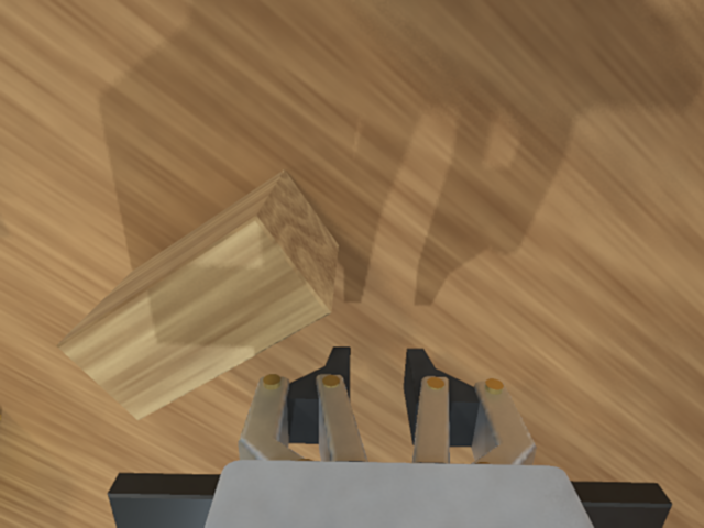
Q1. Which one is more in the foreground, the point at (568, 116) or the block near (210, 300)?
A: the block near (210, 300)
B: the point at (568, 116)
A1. A: the block near (210, 300)

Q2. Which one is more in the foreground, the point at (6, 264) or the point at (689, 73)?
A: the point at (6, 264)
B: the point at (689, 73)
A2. B: the point at (689, 73)

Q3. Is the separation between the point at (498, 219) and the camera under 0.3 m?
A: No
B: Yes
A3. B: Yes

